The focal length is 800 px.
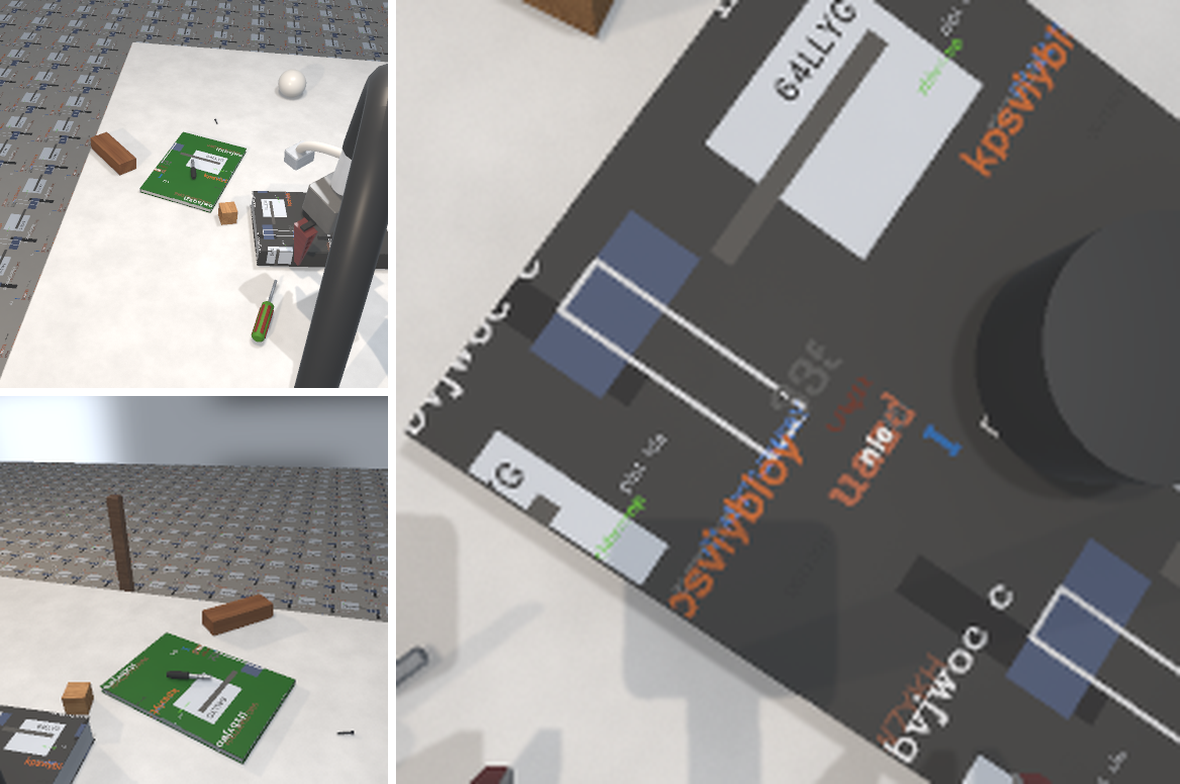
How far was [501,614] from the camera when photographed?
18.8 centimetres

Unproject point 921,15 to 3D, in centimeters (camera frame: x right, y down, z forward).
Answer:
(2.9, -8.2, 18.1)

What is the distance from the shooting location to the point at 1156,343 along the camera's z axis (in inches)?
5.92

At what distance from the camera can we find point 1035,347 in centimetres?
14.9

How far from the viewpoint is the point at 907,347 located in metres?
0.174

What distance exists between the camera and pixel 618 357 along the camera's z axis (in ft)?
0.535

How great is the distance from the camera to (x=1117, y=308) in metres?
0.150

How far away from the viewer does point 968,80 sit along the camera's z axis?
0.182m

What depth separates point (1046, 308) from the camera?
5.81 inches

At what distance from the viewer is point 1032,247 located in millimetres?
181
